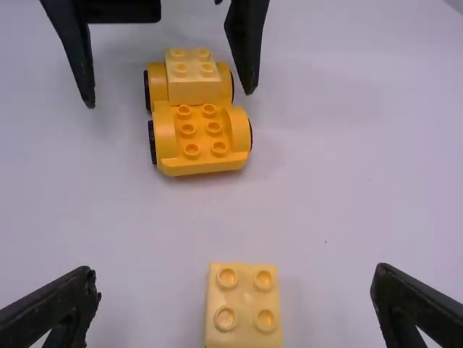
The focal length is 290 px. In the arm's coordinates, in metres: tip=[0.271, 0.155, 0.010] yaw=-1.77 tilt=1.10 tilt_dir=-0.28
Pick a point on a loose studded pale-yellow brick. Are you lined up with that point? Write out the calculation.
Loose studded pale-yellow brick: at (245, 308)
Going straight down, the gripper lands at: (221, 305)
Error right in the image ≈ 0.010 m
Error up in the image ≈ -0.001 m
Image right, in the arm's axes = (cos(yaw), sin(yaw)) = (cos(-1.77), sin(-1.77)) = (-0.198, -0.980)
Image up, in the arm's axes = (-sin(yaw), cos(yaw)) = (0.980, -0.198)
Move = error right × image right + error up × image up = 0.010 × (-0.198, -0.980) + (-0.001) × (0.980, -0.198) = (-0.003, -0.010) m
Goal = tip + move = (0.271, 0.155) + (-0.003, -0.010) = (0.268, 0.145) m
Length of the move = √((-0.003)² + (-0.010)²) = 0.010 m
Lined up (within 0.02 m)? 0.010 < 0.02, so yes
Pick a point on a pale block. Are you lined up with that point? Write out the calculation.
Pale block: at (194, 86)
Going straight down, the gripper lands at: (221, 305)
Error right in the image ≈ -0.022 m
Error up in the image ≈ 0.120 m
Image right, in the arm's axes = (cos(yaw), sin(yaw)) = (cos(-1.77), sin(-1.77)) = (-0.198, -0.980)
Image up, in the arm's axes = (-sin(yaw), cos(yaw)) = (0.980, -0.198)
Move = error right × image right + error up × image up = -0.022 × (-0.198, -0.980) + 0.120 × (0.980, -0.198) = (0.122, -0.002) m
Goal = tip + move = (0.271, 0.155) + (0.122, -0.002) = (0.393, 0.153) m
Length of the move = √(0.122² + (-0.002)²) = 0.122 m
Lined up (within 0.02 m)? 0.122 ≥ 0.02, so no
